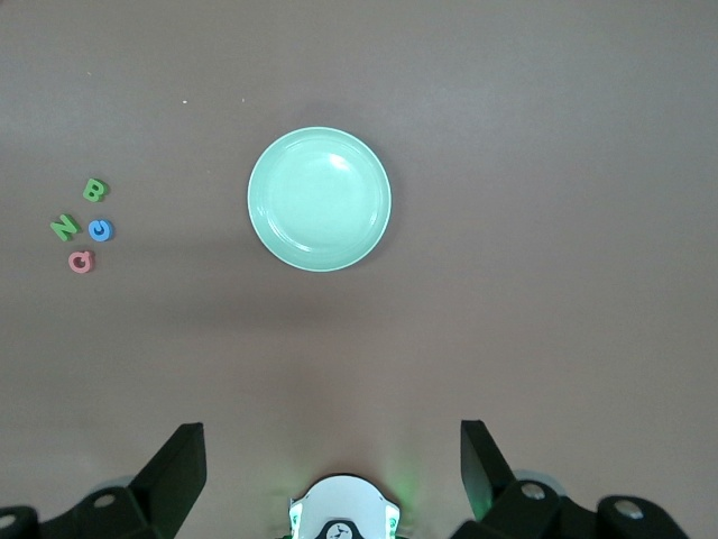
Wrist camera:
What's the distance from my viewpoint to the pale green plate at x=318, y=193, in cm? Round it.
Around 62 centimetres.

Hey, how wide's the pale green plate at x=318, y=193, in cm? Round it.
roughly 20 centimetres

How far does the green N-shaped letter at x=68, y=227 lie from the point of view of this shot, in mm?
Approximately 636 millimetres.

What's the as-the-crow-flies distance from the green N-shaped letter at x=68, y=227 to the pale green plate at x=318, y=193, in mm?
My estimate is 374 millimetres.

